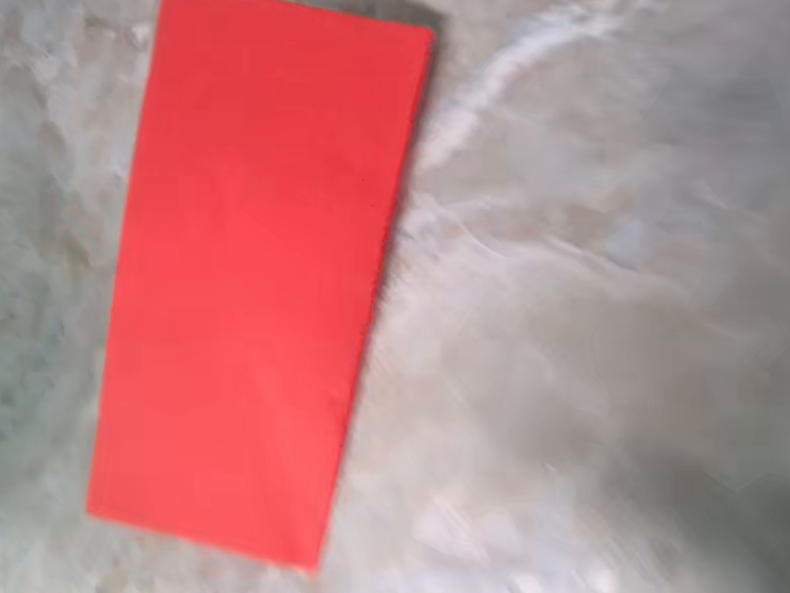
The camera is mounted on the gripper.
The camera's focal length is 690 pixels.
[request] What would you say the width of the red paper at column 283, row 96 is?
[reply] 5.9 cm
